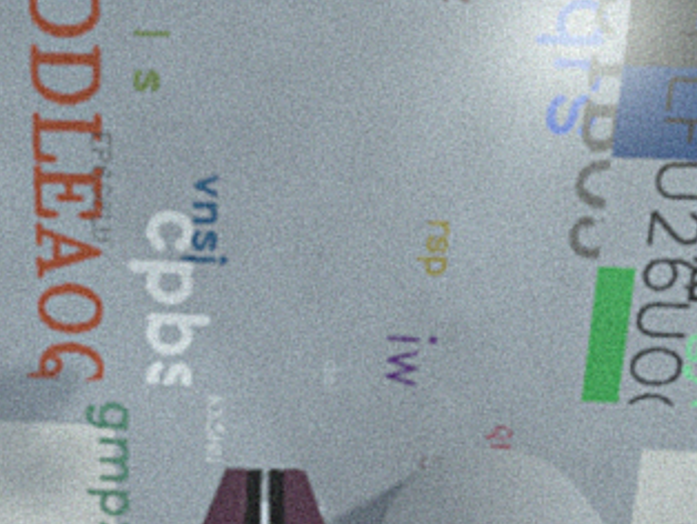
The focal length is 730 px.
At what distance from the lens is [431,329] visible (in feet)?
0.764

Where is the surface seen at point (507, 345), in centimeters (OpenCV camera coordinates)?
(4.9, 2.6, 23.6)

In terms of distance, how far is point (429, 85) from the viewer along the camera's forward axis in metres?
0.217

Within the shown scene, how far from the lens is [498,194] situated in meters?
0.226

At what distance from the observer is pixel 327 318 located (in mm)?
230

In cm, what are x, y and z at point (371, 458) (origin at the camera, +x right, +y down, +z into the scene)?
(0.7, 6.4, 24.0)

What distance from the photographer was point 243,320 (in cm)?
22.8

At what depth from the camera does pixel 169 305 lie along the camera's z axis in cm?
22.5

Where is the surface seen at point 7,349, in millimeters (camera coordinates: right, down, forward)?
(-108, 28, 223)

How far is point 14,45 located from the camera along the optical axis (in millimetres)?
205

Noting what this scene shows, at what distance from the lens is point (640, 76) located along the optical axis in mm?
222

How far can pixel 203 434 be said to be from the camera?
0.769 feet
